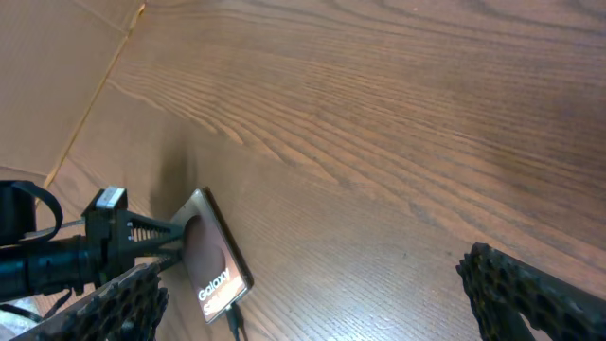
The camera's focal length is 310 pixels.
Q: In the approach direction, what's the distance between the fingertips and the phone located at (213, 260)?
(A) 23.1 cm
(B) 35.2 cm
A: A
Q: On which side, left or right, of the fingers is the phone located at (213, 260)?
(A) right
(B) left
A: B
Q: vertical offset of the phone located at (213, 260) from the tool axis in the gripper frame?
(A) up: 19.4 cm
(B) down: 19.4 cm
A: B
